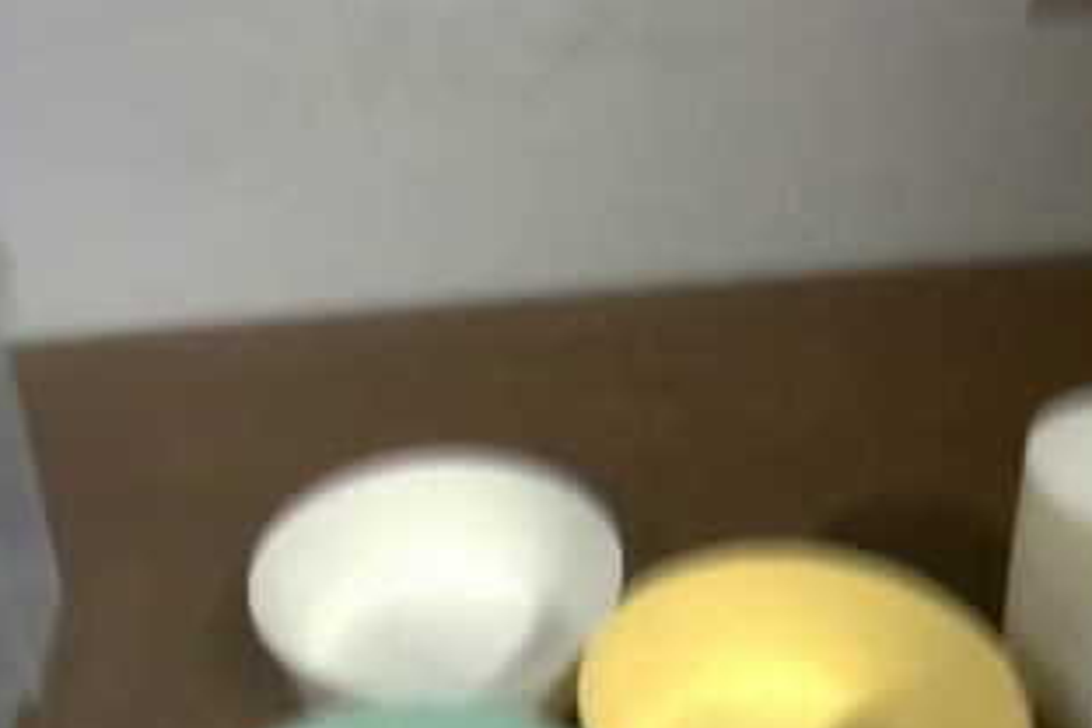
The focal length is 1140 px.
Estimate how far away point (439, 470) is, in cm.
41.0
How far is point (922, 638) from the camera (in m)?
0.34
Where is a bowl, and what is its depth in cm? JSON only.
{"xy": [439, 561], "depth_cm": 42.2}
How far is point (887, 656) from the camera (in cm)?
34.6
